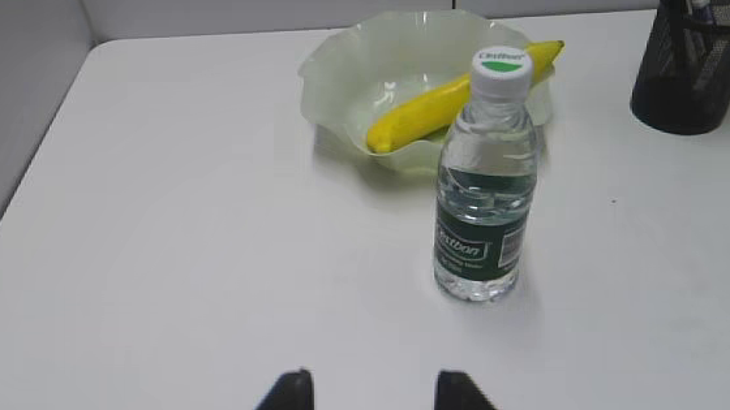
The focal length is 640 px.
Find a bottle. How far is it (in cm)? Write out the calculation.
Pixel: (489, 155)
Edge pixels: (440, 168), (536, 179)
Size in pixels = √((536 - 440)² + (179 - 168)²) = 97 px
Real size ≈ 5.5 cm
Distance = focal length × real size / size in pixels = 640 × 5.5 / 97 = 36.3 cm
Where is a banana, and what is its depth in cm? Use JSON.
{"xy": [430, 112], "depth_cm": 53.7}
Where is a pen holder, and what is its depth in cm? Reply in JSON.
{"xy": [694, 60], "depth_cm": 50.6}
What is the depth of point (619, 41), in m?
0.658
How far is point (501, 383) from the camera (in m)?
0.394
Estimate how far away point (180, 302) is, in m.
0.452
